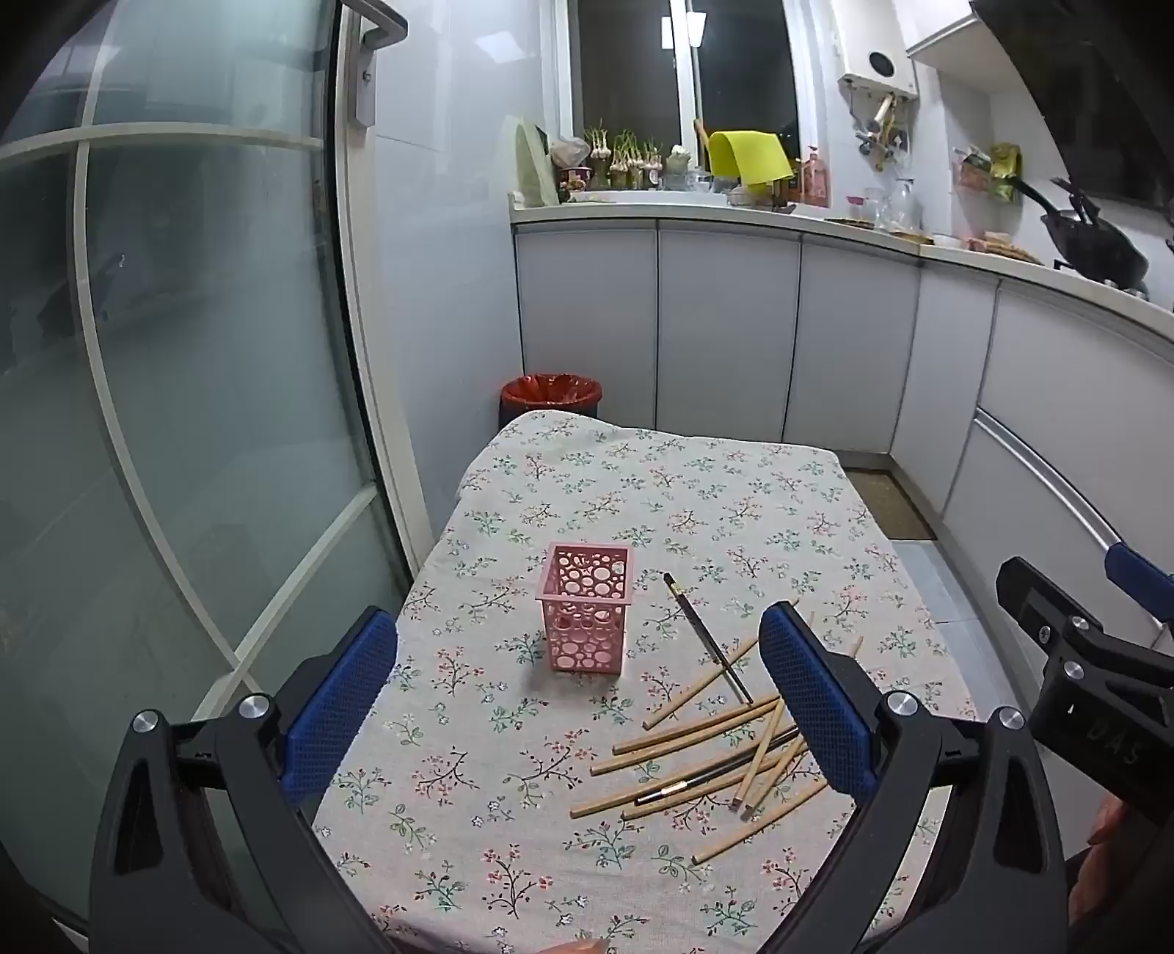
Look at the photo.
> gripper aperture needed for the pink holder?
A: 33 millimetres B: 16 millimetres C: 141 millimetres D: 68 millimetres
D
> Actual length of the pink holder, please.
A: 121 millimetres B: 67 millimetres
A
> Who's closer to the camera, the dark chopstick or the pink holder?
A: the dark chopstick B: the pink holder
B
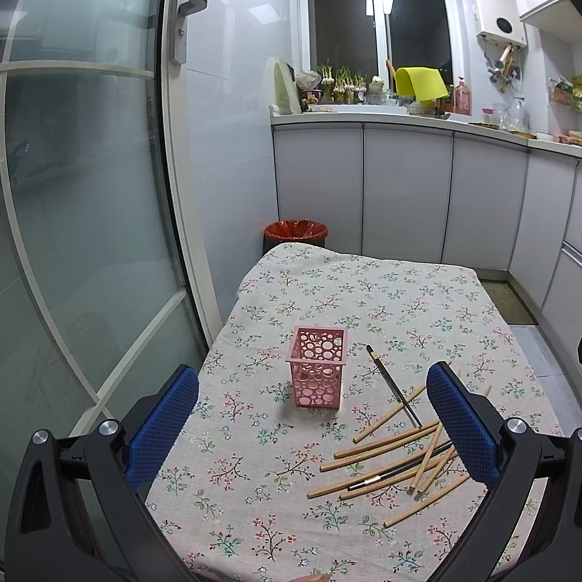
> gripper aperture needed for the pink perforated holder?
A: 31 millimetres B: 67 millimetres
B
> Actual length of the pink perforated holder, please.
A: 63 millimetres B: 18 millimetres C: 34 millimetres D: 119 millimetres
D
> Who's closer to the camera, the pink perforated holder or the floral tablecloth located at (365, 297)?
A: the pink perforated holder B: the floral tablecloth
A
